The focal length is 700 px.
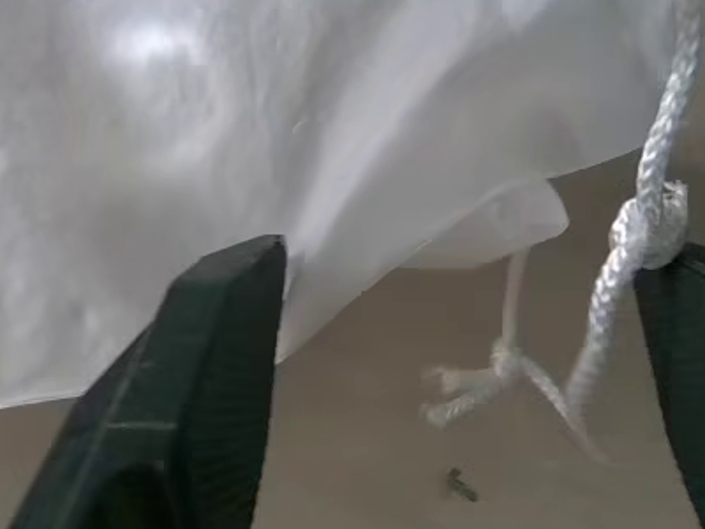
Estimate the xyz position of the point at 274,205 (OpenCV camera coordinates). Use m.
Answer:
(-0.012, -0.009, 0.108)

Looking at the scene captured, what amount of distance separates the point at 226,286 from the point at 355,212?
1.21 inches

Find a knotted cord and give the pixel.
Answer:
[645,226]

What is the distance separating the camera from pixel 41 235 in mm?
104

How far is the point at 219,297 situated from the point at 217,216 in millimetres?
32

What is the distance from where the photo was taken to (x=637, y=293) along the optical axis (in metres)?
0.098

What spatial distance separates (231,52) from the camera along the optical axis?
0.109 m

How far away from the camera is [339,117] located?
0.109 meters

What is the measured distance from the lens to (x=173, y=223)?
0.106 m

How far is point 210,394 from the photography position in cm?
6.8

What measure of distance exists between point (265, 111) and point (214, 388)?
0.053 metres

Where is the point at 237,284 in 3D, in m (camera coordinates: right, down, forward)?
(-0.013, 0.002, 0.080)

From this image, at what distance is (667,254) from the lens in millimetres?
85

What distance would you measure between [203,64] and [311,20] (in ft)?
0.060

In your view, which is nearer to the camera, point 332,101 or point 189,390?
point 189,390

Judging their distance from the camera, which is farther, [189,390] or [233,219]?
[233,219]

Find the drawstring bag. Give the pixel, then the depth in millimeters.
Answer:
(267, 48), 109 millimeters

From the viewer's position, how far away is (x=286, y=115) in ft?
0.358
